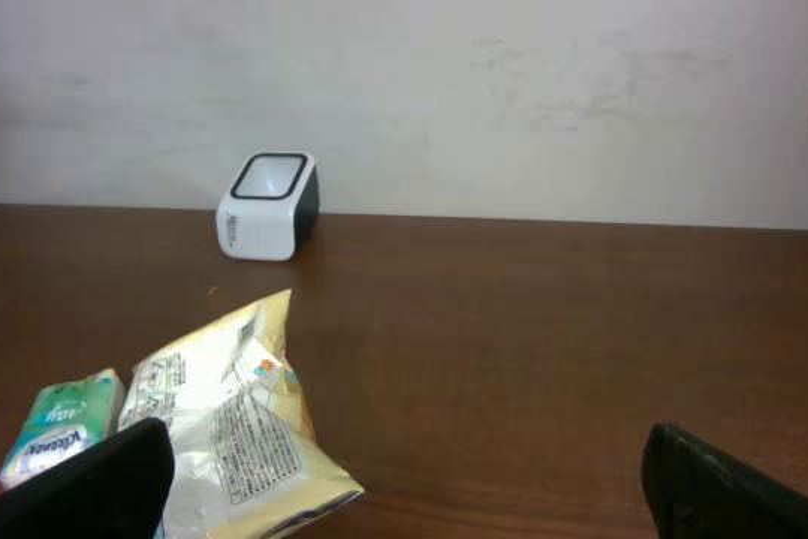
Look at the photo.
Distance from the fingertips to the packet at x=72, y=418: 0.305 m.
